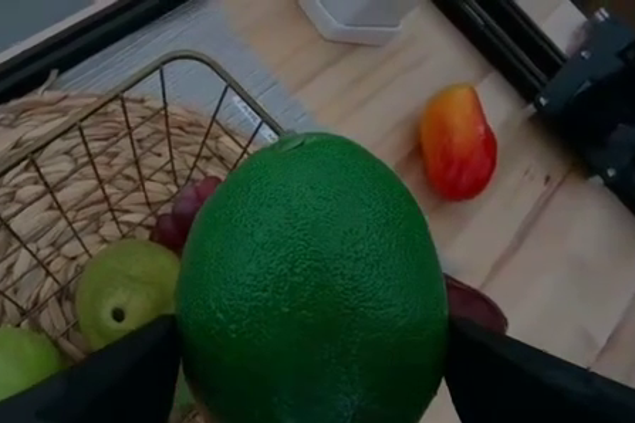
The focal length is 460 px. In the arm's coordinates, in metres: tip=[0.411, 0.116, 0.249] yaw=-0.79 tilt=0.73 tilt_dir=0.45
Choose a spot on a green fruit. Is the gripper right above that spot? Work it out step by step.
Green fruit: pixel (313, 293)
Spot straight below the gripper: (315, 339)
Offset right in the picture: about -0.009 m
Offset up in the picture: about 0.005 m
Picture right, in the arm's axes = (cos(yaw), sin(yaw)) = (cos(-0.79), sin(-0.79)) = (0.704, -0.710)
Picture up, in the arm's axes = (-sin(yaw), cos(yaw)) = (0.710, 0.704)
Move = offset right * picture right + offset up * picture up = -0.009 * (0.704, -0.710) + 0.005 * (0.710, 0.704) = (-0.003, 0.010) m
Goal = tip + move = (0.411, 0.116) + (-0.003, 0.010) = (0.408, 0.126) m
Length of the move = sqrt((-0.003)^2 + 0.010^2) = 0.010 m
Lined up (within 0.02 m)? 0.010 < 0.02, so yes
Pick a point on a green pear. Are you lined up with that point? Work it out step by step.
Green pear: pixel (125, 286)
Spot straight below the gripper: (315, 339)
Offset right in the picture: about -0.050 m
Offset up in the picture: about 0.051 m
Picture right, in the arm's axes = (cos(yaw), sin(yaw)) = (cos(-0.79), sin(-0.79)) = (0.704, -0.710)
Picture up, in the arm's axes = (-sin(yaw), cos(yaw)) = (0.710, 0.704)
Move = offset right * picture right + offset up * picture up = -0.050 * (0.704, -0.710) + 0.051 * (0.710, 0.704) = (0.001, 0.071) m
Goal = tip + move = (0.411, 0.116) + (0.001, 0.071) = (0.412, 0.187) m
Length of the move = sqrt(0.001^2 + 0.071^2) = 0.071 m
Lined up (within 0.02 m)? 0.071 >= 0.02, so no
